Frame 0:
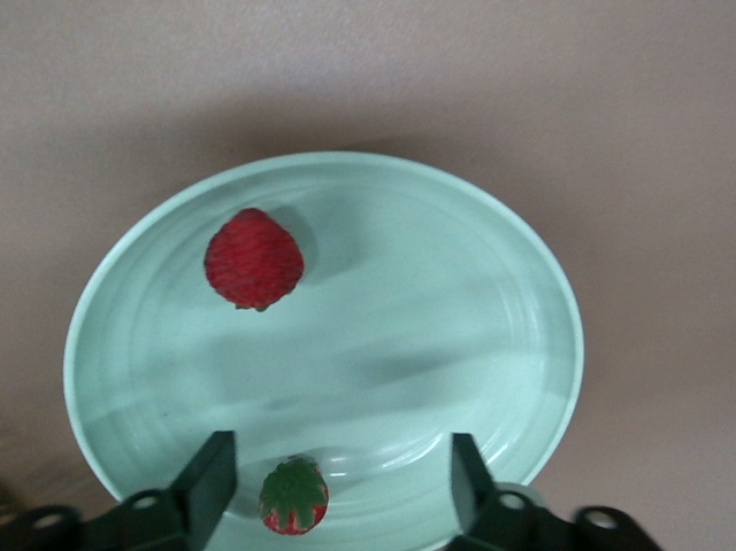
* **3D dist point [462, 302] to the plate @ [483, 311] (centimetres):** 1.0
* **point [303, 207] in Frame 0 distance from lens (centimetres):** 16.0
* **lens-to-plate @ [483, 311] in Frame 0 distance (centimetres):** 18.7
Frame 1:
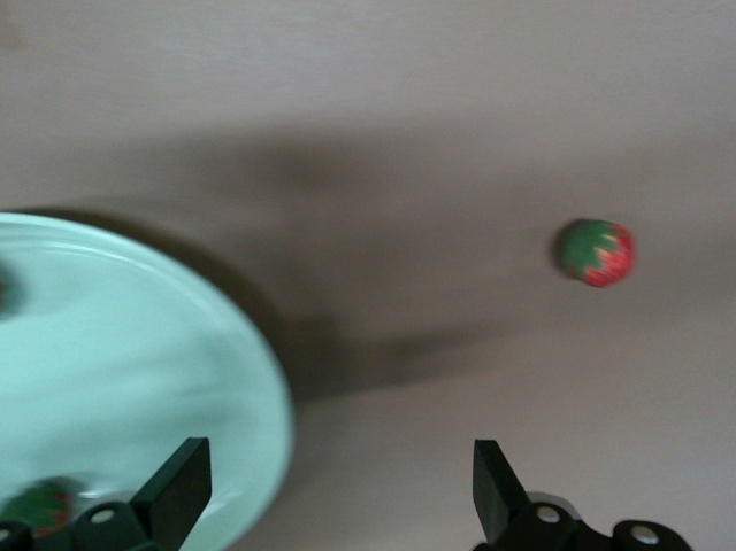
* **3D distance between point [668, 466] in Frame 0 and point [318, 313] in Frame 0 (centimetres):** 22.1
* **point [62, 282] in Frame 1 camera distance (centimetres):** 18.7
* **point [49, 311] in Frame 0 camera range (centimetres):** 17.2
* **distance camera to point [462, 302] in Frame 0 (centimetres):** 18.5
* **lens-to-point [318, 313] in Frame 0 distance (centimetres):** 18.1
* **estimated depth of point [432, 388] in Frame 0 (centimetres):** 20.2
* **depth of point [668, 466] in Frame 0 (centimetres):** 24.9
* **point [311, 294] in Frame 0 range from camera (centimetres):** 17.7
